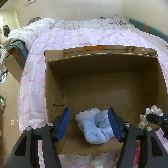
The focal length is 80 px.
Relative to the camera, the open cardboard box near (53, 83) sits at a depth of 16.6 centimetres.
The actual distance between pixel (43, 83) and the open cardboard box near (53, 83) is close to 17.5 centimetres.
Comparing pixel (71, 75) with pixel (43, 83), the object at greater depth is pixel (43, 83).
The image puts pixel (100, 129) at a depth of 14.1 centimetres.
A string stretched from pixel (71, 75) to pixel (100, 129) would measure 15.9 centimetres.
